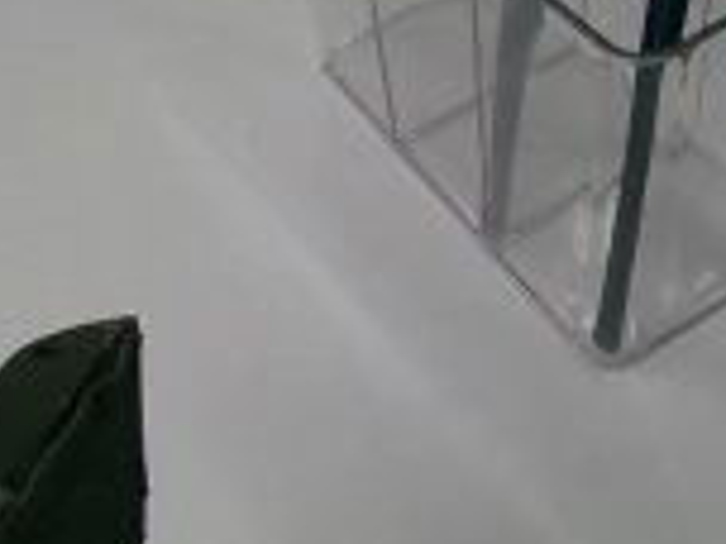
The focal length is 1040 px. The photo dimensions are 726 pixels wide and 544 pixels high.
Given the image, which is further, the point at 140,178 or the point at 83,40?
the point at 83,40

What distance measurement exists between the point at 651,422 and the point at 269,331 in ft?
0.285

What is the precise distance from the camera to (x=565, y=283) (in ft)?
0.702

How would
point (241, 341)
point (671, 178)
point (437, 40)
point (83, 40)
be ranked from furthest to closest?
point (83, 40), point (241, 341), point (437, 40), point (671, 178)

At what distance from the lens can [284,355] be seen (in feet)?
0.770

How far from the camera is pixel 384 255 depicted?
0.249 m

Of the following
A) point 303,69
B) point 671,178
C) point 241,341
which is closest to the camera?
point 671,178

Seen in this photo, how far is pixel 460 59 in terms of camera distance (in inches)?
7.97

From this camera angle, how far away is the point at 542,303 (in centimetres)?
23.0

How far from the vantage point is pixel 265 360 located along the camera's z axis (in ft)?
0.771

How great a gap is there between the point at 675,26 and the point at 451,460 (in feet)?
0.313

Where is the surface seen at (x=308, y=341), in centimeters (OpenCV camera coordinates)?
(-1.2, 1.6, 23.6)

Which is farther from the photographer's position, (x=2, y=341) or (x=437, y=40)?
(x=2, y=341)

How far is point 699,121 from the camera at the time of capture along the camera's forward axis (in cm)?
17.0

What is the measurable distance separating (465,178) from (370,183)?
36 millimetres

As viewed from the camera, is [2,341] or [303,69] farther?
[303,69]

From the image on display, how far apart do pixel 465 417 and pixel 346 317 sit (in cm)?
3.9

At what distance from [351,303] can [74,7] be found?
0.152m

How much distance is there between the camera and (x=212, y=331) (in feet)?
0.794

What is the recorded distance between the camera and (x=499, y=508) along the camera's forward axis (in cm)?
20.5

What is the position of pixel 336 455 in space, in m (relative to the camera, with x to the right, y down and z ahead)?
(-0.006, 0.039, 0.217)

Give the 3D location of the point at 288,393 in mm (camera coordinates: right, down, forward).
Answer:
(-16, 27, 229)

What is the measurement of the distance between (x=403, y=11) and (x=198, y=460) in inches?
4.10
